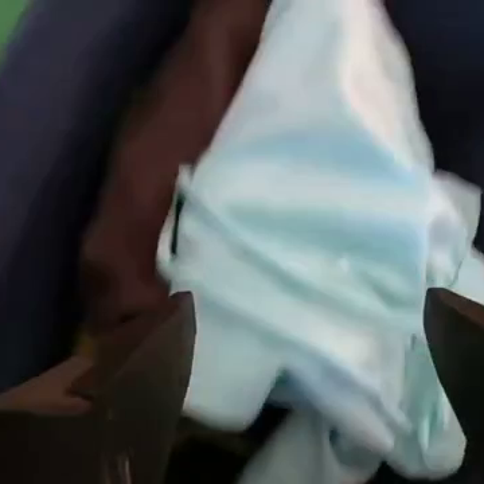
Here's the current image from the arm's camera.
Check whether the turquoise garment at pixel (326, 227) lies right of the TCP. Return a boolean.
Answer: True
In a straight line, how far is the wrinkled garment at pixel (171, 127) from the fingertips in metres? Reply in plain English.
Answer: Distance from the fingertips to the wrinkled garment at pixel (171, 127): 0.143 m.
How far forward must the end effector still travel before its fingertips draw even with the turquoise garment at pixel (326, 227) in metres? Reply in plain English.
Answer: The gripper's remaining advance to be level with the turquoise garment at pixel (326, 227) is 0.088 m.
